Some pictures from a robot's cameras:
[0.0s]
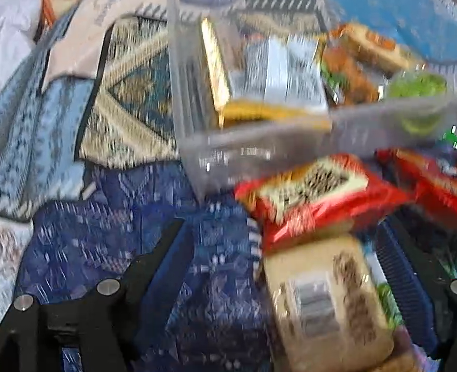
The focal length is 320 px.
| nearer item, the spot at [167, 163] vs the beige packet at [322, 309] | The beige packet at [322, 309]. |
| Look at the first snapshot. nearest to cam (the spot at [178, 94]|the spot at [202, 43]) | The spot at [178, 94]. |
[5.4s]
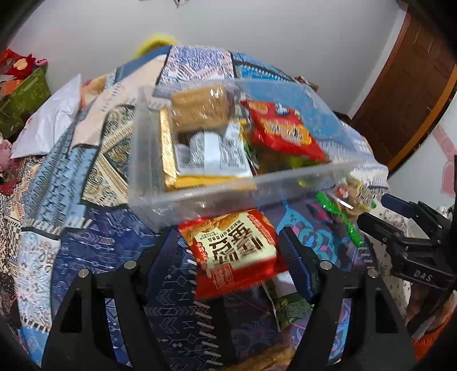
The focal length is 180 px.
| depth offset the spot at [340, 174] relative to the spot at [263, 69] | -22 cm. |
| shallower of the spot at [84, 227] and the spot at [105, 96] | The spot at [84, 227]. |
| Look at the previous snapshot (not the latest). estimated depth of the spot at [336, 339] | 13 cm. |
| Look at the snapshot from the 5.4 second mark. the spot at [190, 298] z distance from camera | 12 cm. |
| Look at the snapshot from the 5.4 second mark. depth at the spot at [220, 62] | 35 cm. |
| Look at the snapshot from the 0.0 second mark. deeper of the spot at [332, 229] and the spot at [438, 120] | The spot at [438, 120]. |
